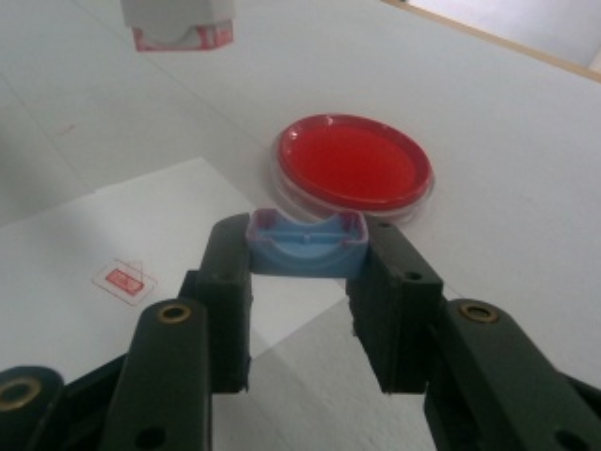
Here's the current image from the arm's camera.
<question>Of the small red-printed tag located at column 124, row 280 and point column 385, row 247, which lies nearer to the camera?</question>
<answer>point column 385, row 247</answer>
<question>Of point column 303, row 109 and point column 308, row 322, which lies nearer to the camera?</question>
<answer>point column 308, row 322</answer>
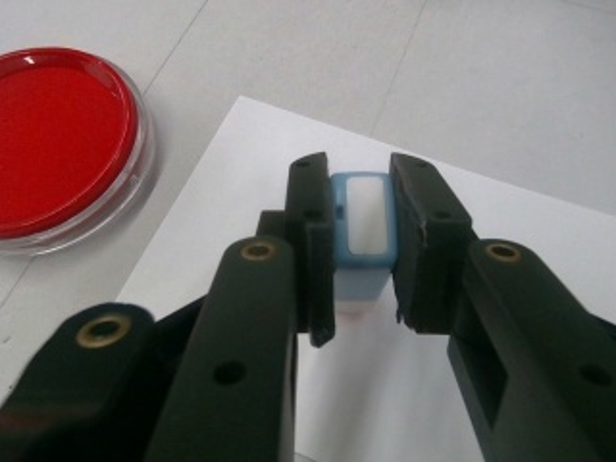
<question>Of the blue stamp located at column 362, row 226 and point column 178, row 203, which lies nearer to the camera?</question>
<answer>the blue stamp located at column 362, row 226</answer>
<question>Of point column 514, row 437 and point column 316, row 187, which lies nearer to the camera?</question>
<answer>point column 514, row 437</answer>
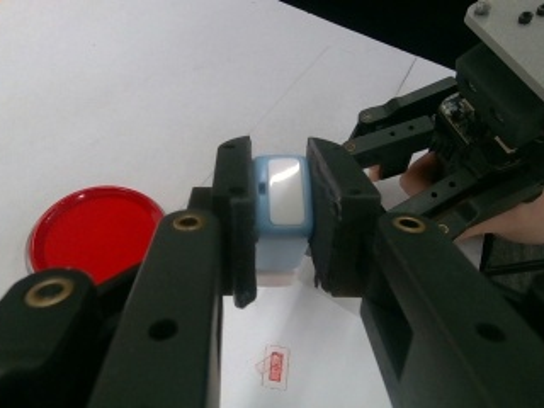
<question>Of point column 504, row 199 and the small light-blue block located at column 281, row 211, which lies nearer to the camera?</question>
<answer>the small light-blue block located at column 281, row 211</answer>
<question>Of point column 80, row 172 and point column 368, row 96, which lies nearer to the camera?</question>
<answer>point column 80, row 172</answer>
